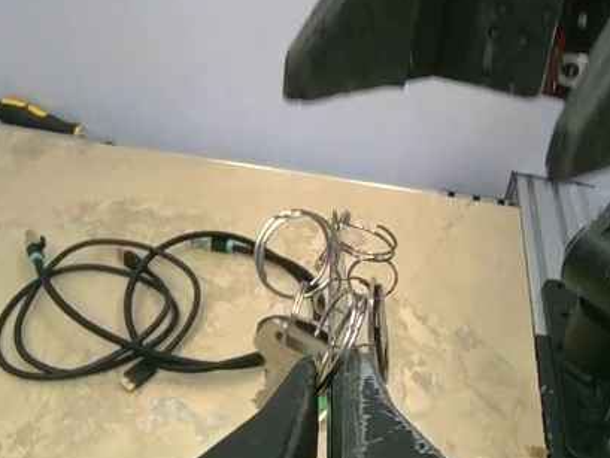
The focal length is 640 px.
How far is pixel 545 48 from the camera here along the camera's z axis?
19.3cm

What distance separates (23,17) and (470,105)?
0.52m

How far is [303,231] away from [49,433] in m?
0.30

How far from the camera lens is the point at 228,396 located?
0.48 meters

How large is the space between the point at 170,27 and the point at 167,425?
45.7cm

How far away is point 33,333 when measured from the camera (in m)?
0.53

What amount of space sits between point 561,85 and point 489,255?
0.46 m

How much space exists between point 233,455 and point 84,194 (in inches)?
25.20

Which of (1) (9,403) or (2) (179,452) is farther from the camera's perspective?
(1) (9,403)

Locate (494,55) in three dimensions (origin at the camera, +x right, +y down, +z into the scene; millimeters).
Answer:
(61, -56, 204)

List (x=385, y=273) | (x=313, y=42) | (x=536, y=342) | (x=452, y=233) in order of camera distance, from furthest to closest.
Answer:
(x=452, y=233), (x=385, y=273), (x=536, y=342), (x=313, y=42)

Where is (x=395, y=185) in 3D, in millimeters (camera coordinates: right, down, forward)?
(114, -53, 788)

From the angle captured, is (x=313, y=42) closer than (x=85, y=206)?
Yes

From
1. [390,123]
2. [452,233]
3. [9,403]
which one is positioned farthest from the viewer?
[390,123]

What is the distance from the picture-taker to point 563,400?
0.47m

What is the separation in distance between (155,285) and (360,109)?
12.52 inches

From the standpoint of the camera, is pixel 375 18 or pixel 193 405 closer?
pixel 375 18

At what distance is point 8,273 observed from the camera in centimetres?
58.6

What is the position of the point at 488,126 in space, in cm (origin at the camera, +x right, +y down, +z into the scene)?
(21.1, -11.8, 72.2)

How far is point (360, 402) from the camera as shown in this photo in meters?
0.11

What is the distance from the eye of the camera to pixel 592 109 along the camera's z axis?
12.1cm

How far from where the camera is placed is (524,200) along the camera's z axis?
714 mm

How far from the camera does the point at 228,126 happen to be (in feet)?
2.60
